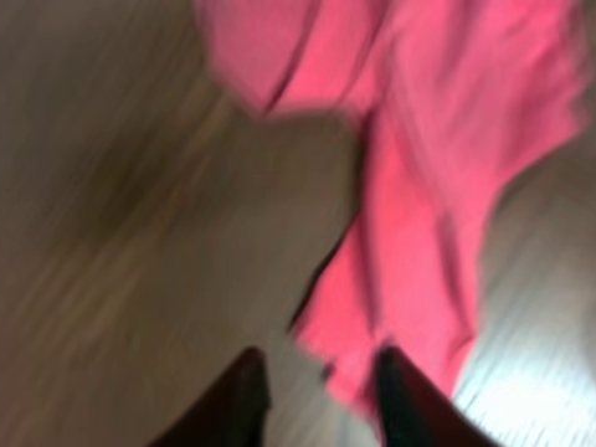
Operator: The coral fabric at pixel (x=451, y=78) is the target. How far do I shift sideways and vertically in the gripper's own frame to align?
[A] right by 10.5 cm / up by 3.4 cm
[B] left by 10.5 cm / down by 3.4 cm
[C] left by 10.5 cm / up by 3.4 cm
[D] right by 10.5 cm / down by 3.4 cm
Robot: A
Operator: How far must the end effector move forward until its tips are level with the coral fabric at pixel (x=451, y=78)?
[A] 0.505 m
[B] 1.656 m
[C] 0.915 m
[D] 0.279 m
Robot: D
